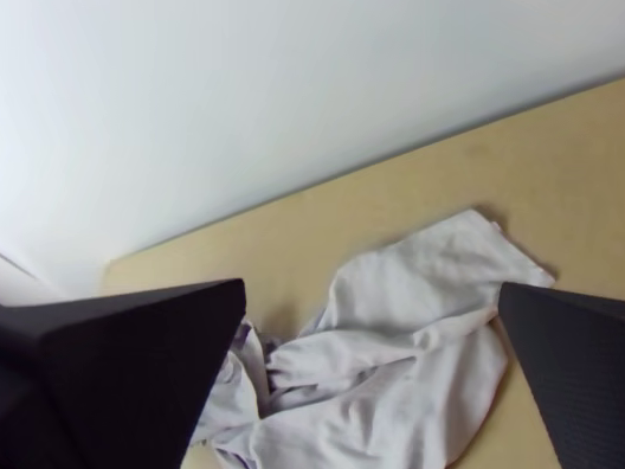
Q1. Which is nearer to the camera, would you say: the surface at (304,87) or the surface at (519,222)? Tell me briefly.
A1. Looks like the surface at (519,222).

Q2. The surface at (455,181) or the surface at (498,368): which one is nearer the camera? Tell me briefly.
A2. The surface at (498,368) sits closer.

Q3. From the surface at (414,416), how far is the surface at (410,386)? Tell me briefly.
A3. Close to 3.9 cm.

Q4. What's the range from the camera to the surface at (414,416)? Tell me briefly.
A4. That's 38.1 cm.

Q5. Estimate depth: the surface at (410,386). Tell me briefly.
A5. About 41.3 cm from the camera.

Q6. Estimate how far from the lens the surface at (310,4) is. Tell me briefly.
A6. That's 43.3 cm.

